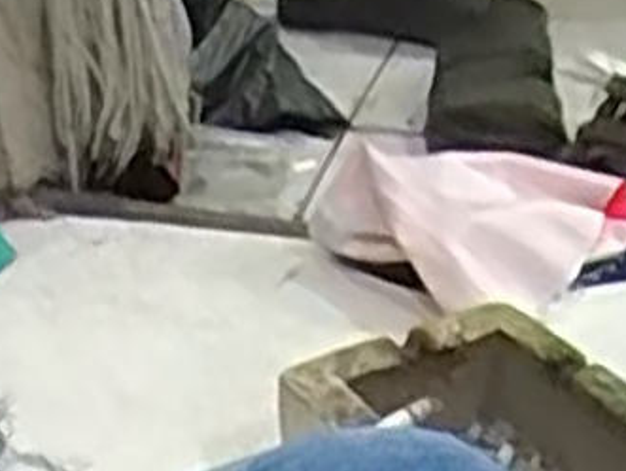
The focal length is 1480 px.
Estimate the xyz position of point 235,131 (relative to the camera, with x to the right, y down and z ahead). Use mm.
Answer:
(-62, -84, 1187)

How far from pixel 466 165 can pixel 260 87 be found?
12.71 inches

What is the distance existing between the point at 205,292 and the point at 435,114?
1.291 ft

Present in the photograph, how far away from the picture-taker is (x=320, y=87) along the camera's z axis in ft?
4.428

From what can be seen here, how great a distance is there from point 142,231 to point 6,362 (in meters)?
0.160

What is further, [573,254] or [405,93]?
[405,93]

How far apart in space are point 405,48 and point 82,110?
46.1 centimetres

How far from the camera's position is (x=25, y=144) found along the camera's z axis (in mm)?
988

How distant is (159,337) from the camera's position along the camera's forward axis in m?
0.865

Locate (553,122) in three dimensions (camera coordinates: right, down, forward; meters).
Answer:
(0.194, -0.093, 1.224)

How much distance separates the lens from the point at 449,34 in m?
1.395

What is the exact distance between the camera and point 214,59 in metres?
1.252

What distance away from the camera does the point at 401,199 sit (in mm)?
875

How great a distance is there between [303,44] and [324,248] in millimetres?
464

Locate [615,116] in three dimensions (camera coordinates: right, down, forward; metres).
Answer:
(0.237, -0.094, 1.188)

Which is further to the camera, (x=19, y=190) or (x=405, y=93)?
(x=405, y=93)

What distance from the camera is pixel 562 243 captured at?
0.901m

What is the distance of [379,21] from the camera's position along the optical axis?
1498mm

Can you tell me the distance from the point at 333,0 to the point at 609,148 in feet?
1.434

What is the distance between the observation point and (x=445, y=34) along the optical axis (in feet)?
4.638
